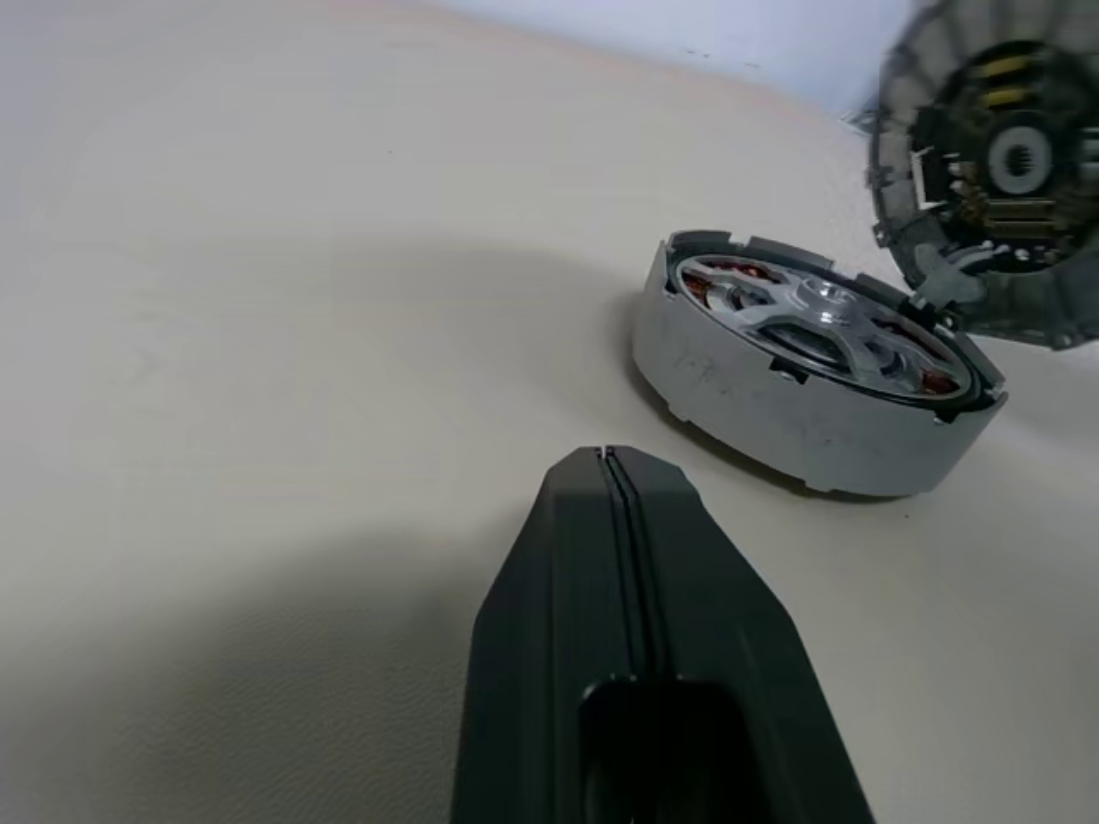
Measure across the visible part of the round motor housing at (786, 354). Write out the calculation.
Actual size ≈ 8.8 cm
Endpoints: (646, 285), (967, 445)
Size in pixels = √((967 - 646)² + (445 - 285)²) = 359 px
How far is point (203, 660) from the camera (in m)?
0.10
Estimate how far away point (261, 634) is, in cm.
10.2
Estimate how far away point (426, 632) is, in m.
0.11
